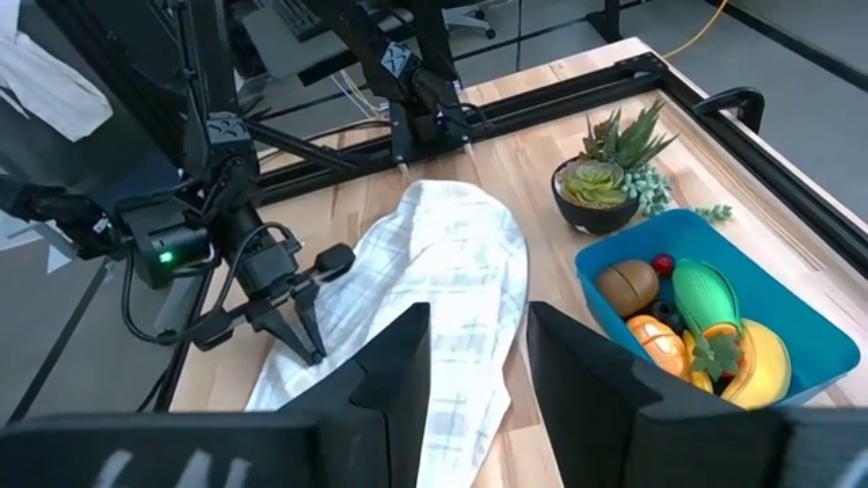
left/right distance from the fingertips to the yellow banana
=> right: 0.235 m
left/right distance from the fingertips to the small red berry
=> right: 0.210 m
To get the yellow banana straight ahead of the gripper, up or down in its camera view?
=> down
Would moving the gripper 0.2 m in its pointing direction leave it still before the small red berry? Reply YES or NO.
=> YES
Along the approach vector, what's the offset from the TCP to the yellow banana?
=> 0.192 m
